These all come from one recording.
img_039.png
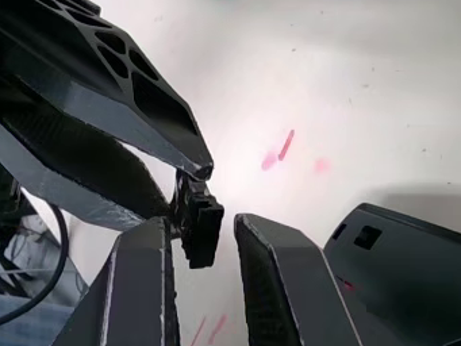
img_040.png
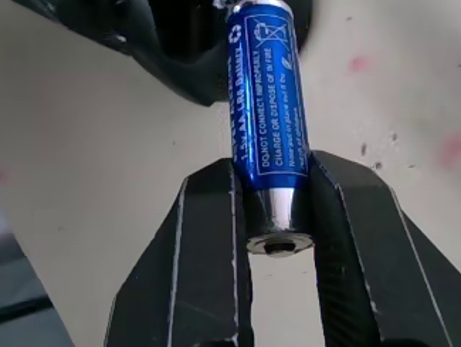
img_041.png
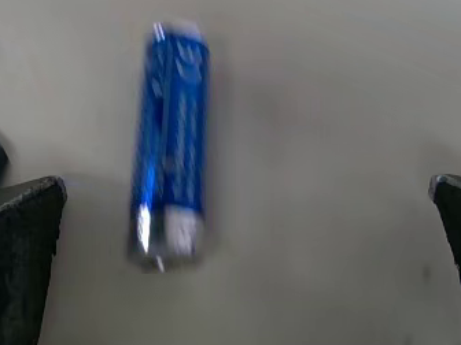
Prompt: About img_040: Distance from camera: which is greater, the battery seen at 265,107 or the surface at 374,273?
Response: battery seen at 265,107

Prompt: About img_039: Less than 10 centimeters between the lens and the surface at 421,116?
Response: no

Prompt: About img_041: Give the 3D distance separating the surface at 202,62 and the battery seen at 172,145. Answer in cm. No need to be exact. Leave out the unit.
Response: 2

